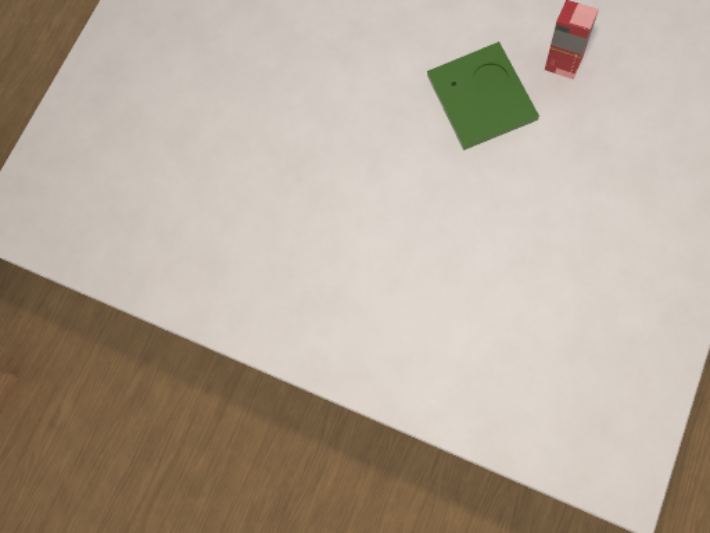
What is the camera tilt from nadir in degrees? 18 degrees.
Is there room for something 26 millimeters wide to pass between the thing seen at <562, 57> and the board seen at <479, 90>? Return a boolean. True
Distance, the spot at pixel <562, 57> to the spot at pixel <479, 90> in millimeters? 120 millimeters.
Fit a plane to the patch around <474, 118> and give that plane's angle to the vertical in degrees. 90 degrees.
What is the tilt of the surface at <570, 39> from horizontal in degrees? 90 degrees.
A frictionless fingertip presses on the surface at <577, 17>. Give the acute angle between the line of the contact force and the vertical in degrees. 1 degree.
